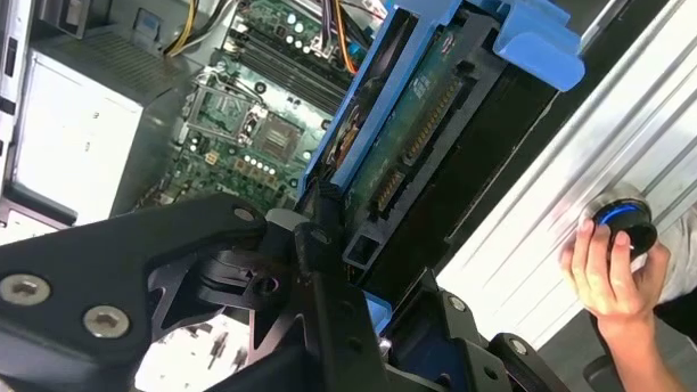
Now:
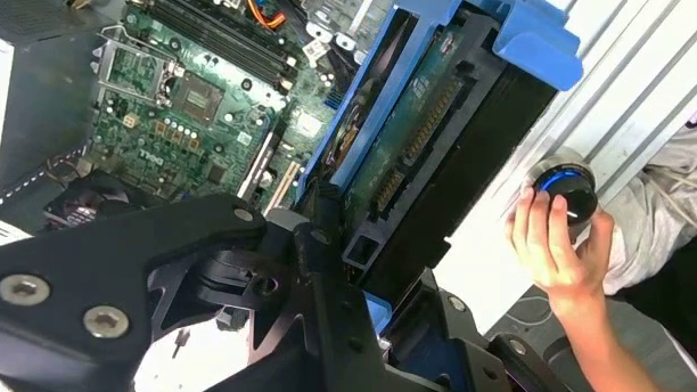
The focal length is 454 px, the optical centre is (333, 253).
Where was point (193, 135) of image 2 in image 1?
[271, 171]
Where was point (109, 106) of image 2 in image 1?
[193, 144]
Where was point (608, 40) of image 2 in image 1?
[672, 85]
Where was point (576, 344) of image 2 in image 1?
[621, 364]
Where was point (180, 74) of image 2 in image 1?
[263, 115]
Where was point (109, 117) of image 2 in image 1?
[191, 154]
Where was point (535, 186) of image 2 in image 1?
[595, 219]
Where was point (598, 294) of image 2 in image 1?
[649, 320]
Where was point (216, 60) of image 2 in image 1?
[299, 102]
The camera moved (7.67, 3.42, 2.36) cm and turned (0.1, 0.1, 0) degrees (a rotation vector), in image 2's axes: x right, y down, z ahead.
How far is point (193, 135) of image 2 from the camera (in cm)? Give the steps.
Same point in image 1: (271, 171)
Lens distortion: small
With the camera's turn undone = (271, 171) rotated by (-0.1, -0.1, 0) degrees = (270, 172)
Parallax in x = 270 - 193 = 77 px
Pixels from centre = 270 - 333 = -63 px
Depth = (focal length × move right - pixels from centre × move ahead) / parallax = (454 × 7.67 - (-63) × 2.36) / 77 = (3482.18 - (-148.68)) / 77 = 3630.86 / 77 = 47.2 cm
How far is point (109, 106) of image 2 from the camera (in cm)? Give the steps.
Same point in image 1: (193, 144)
Lens distortion: small
With the camera's turn undone = (193, 144) rotated by (-0.1, -0.1, 0) degrees = (192, 145)
Parallax in x = 192 - 109 = 83 px
Pixels from centre = 192 - 333 = -141 px
Depth = (focal length × move right - pixels from centre × move ahead) / parallax = (454 × 7.67 - (-141) × 2.36) / 83 = (3482.18 - (-332.76)) / 83 = 3814.94 / 83 = 46.0 cm
